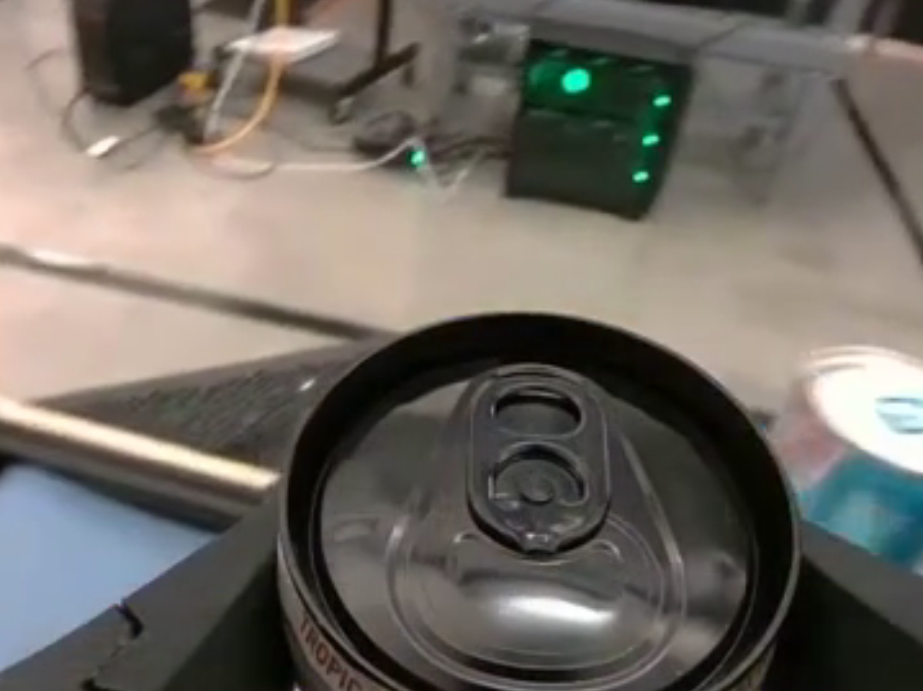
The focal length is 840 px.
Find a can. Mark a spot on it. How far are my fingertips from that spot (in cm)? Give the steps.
Where the fingertips would meet: at (521, 541), depth ≈ 11.0 cm
Can: at (530, 620), depth ≈ 8.5 cm
Ahead = object depth − fingertip depth = 8.5 − 11.0 = -2.5 cm
Right of the fingertips ≈ -0.1 cm
Down from the fingertips ≈ 0.4 cm
Total distance = √(ahead² + right² + down²) = √((-2.5)² + (-0.1)² + 0.4²) = 2.5 cm
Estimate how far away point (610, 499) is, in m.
0.095
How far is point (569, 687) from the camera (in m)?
0.082
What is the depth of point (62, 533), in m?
0.357
